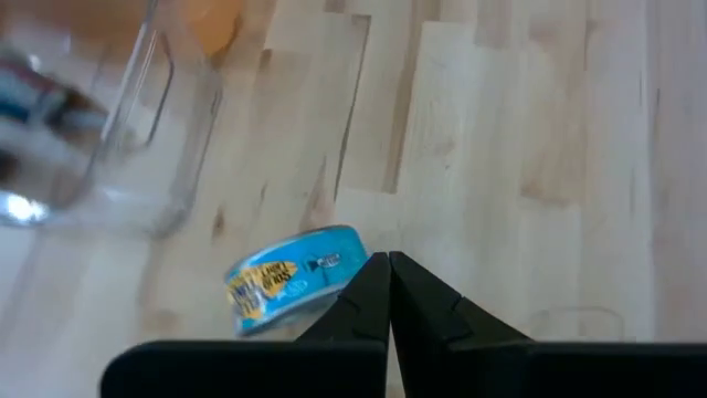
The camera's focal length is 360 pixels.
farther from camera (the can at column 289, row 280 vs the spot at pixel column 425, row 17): spot at pixel column 425, row 17
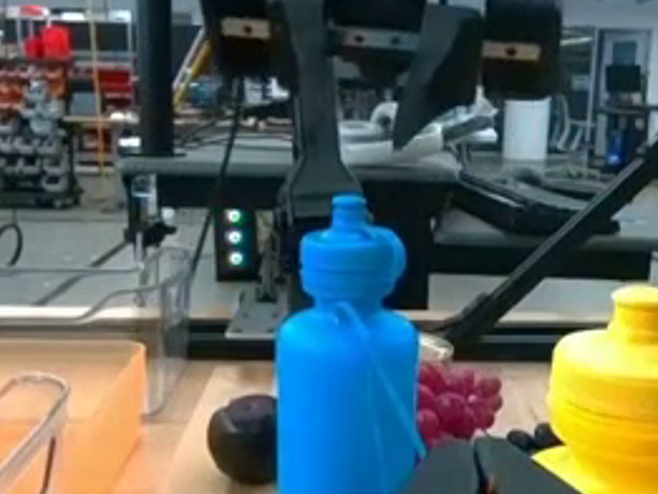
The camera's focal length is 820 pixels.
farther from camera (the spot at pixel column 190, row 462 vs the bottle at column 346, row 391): spot at pixel column 190, row 462
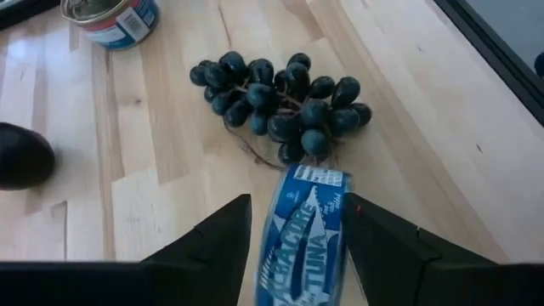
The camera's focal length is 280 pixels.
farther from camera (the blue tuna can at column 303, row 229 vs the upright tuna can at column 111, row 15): upright tuna can
